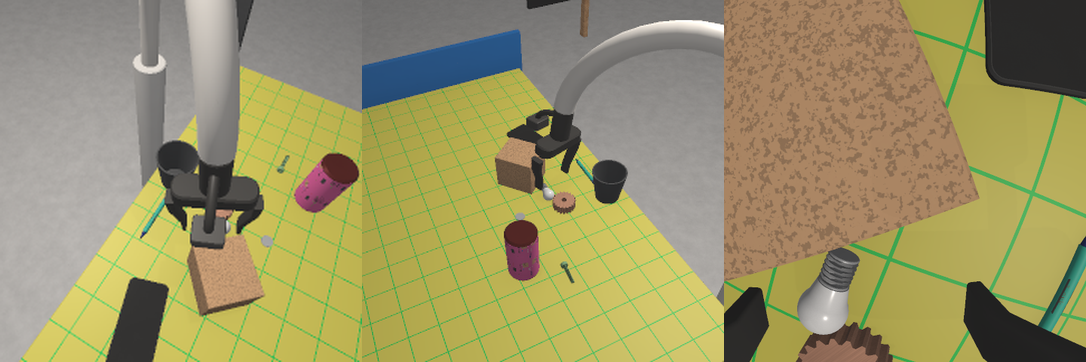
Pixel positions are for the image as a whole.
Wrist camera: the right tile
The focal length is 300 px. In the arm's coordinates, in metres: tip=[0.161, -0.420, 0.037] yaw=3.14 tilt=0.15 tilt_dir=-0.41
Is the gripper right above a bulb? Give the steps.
Bulb: at (829, 293)
Spot straight below the gripper: (875, 278)
Gap right in the picture ≈ -0.020 m
Gap up in the picture ≈ 0.000 m
Picture right, in the arm's axes = (cos(yaw), sin(yaw)) = (cos(3.14), sin(3.14)) = (-1.000, 0.002)
Picture up, in the arm's axes = (-sin(yaw), cos(yaw)) = (-0.002, -1.000)
Move = gap right × picture right + gap up × picture up = -0.020 × (-1.000, 0.002) + 0.000 × (-0.002, -1.000) = (0.020, 0.000) m
Target = tip + move = (0.161, -0.420) + (0.020, 0.000) = (0.181, -0.420) m
Length of the move = √(0.020² + 0.000²) = 0.02000 m
Lined up (within 0.02 m)? 0.02000 ≥ 0.02, so no
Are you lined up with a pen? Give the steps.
Pen: at (1069, 281)
Spot straight below the gripper: (875, 278)
Gap right in the picture ≈ 0.108 m
Gap up in the picture ≈ -0.005 m
Picture right, in the arm's axes = (cos(yaw), sin(yaw)) = (cos(3.14), sin(3.14)) = (-1.000, 0.002)
Picture up, in the arm's axes = (-sin(yaw), cos(yaw)) = (-0.002, -1.000)
Move = gap right × picture right + gap up × picture up = 0.108 × (-1.000, 0.002) + (-0.005) × (-0.002, -1.000) = (-0.108, 0.005) m
Target = tip + move = (0.161, -0.420) + (-0.108, 0.005) = (0.053, -0.415) m
Length of the move = √((-0.108)² + 0.005²) = 0.108 m
Lined up (within 0.02 m)? 0.108 ≥ 0.02, so no
